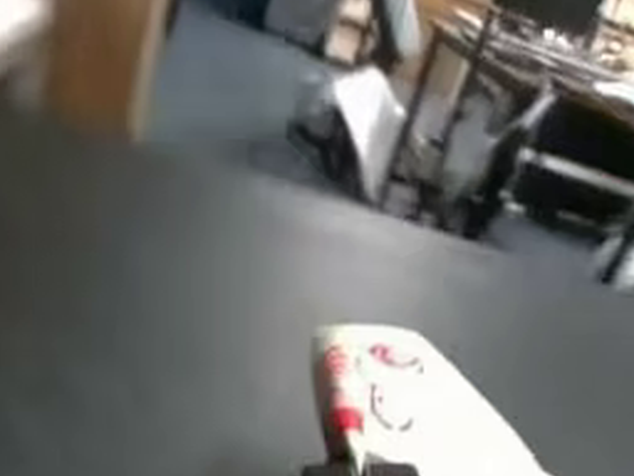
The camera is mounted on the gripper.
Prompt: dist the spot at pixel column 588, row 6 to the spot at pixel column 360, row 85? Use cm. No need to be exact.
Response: 139 cm

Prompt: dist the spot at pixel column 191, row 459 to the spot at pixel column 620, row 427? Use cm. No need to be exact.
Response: 25 cm

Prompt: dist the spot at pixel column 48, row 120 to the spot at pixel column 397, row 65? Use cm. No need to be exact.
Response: 365 cm

